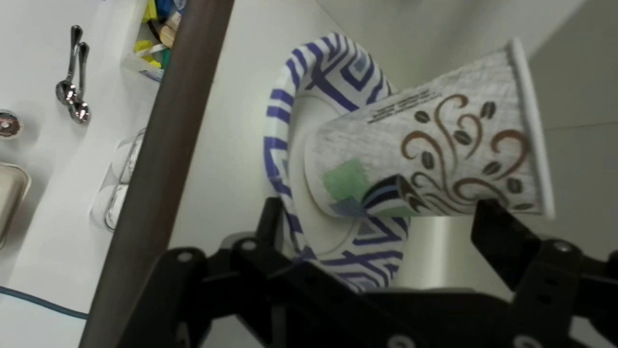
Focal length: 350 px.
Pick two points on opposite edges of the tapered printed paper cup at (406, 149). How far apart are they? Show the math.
Physical span ~ 12.3 cm
Edges: (305, 167), (541, 126)
Span in the image = sqrt((541 - 305)**2 + (167 - 126)**2) = 240 px
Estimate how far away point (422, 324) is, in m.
0.084
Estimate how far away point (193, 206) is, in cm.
15.9
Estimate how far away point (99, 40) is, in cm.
74.7
